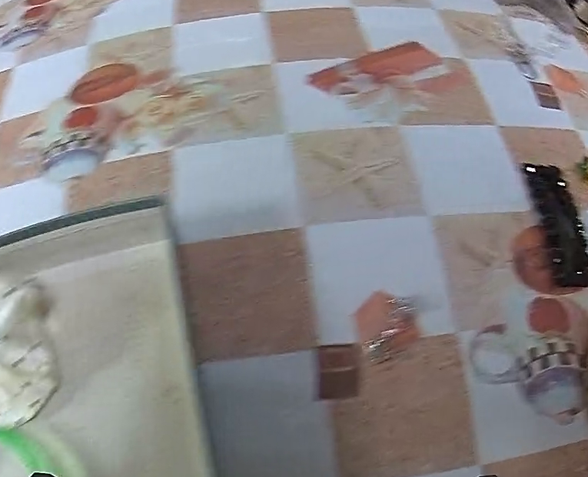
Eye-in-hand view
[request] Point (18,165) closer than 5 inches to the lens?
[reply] no
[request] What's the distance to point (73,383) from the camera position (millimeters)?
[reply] about 200 millimeters
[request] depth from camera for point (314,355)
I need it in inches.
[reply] about 8.4 inches
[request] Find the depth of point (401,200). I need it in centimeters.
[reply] about 25.2 centimeters
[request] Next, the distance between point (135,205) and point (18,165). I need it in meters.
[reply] about 0.124 meters
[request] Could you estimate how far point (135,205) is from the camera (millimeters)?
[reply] about 213 millimeters
